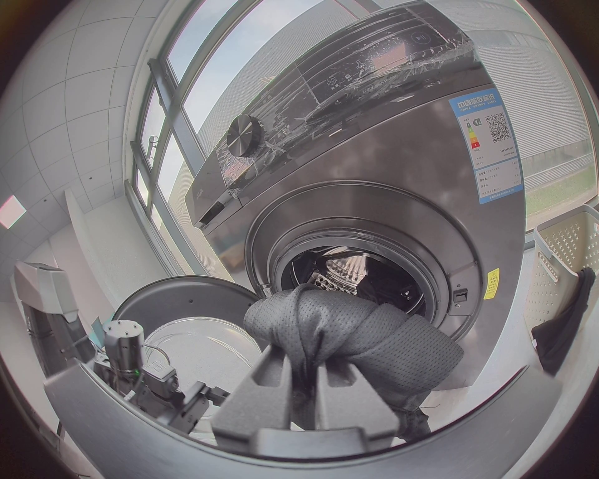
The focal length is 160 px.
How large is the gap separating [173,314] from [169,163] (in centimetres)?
204.9

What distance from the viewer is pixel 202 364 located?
24.3cm

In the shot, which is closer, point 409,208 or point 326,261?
point 409,208

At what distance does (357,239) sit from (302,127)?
15.3 centimetres

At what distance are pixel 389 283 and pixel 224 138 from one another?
1.818ft

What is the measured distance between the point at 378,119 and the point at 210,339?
1.434 feet

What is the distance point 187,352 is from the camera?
0.244m

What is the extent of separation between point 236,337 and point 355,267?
449 mm

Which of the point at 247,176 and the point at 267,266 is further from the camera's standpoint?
the point at 267,266

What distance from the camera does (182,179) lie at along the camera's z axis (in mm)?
1460

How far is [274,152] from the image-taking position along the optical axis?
0.616ft

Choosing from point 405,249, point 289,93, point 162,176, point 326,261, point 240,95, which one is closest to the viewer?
point 289,93

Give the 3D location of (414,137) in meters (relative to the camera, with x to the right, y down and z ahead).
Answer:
(0.110, -0.098, 0.119)

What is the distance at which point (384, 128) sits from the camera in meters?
0.128

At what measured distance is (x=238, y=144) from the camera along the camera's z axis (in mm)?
193

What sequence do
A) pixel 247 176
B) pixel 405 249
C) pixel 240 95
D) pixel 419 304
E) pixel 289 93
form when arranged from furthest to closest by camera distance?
pixel 240 95
pixel 419 304
pixel 247 176
pixel 405 249
pixel 289 93

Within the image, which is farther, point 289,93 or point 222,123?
point 222,123

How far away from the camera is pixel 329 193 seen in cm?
19.3

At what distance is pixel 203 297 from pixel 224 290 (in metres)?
0.047

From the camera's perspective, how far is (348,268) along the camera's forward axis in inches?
23.55

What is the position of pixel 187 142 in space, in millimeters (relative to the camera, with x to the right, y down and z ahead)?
(-948, -821, 1068)

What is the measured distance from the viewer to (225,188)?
253mm

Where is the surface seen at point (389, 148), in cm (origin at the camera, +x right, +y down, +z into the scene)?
(8.9, -9.0, 13.6)
